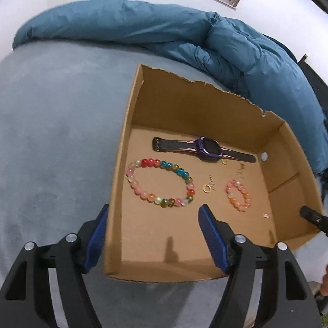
What's the as-the-crow-flies distance from the surface at (157, 115) to the purple watch at (209, 149)?
=> 10.4 cm
Depth reading at the purple watch at (209, 149)?
=> 25.3 cm
If you measured straight from the surface at (152, 169) to the surface at (124, 292) with a ruler, what would you get?
=> 16.7 cm
